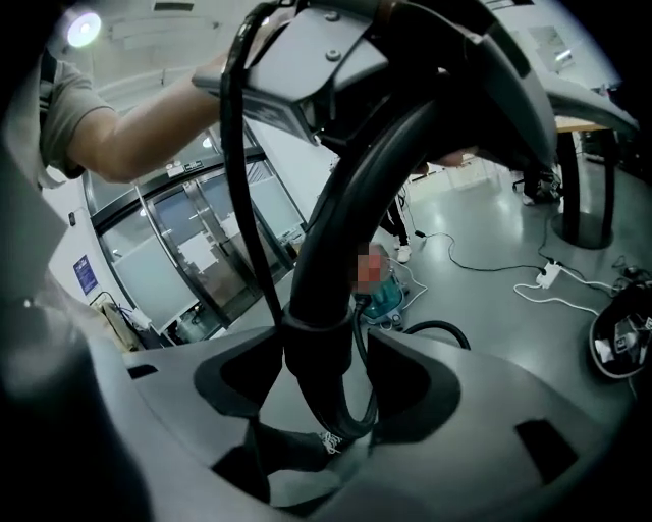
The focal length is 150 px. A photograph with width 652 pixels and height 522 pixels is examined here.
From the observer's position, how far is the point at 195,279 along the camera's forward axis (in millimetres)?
2014

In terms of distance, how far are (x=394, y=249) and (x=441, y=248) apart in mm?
579

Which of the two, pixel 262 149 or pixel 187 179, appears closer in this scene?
pixel 187 179

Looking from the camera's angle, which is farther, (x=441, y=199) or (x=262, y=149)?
(x=262, y=149)

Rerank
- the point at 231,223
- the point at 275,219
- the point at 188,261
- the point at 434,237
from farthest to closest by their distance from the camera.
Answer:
the point at 275,219 > the point at 231,223 > the point at 188,261 > the point at 434,237

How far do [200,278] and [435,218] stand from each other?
11.787 feet

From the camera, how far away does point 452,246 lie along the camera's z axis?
3.782 ft

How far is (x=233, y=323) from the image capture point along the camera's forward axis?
7.398 ft

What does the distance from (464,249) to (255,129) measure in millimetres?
4284

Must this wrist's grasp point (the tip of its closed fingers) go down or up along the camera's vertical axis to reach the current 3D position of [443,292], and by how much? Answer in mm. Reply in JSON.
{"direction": "down", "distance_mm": 195}

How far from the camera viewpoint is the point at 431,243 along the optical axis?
139.9 cm

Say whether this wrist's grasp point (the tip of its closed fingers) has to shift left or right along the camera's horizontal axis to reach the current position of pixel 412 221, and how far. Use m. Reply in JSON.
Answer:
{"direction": "right", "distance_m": 1.380}

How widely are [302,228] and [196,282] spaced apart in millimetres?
2472

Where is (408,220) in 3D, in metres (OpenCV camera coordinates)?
(1.368, -0.543, 2.245)

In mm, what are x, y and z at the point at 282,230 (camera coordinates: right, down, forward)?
(-843, -515, 3250)

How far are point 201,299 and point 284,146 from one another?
11.639ft

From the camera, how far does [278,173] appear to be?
3195mm

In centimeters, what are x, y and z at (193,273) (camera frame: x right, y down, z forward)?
(-203.0, 29.9, 201.6)

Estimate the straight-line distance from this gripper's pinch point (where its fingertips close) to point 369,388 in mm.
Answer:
834

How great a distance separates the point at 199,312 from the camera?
6.627 feet

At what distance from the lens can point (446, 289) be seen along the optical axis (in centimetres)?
86.1

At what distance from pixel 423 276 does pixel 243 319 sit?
2478mm

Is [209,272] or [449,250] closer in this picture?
[449,250]

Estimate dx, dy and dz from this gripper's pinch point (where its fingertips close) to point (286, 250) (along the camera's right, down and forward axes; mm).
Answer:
(-734, -150, 3104)

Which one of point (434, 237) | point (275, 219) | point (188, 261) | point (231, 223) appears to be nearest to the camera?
point (434, 237)

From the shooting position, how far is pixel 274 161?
10.027 ft

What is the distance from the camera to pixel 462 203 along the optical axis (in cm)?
169.1
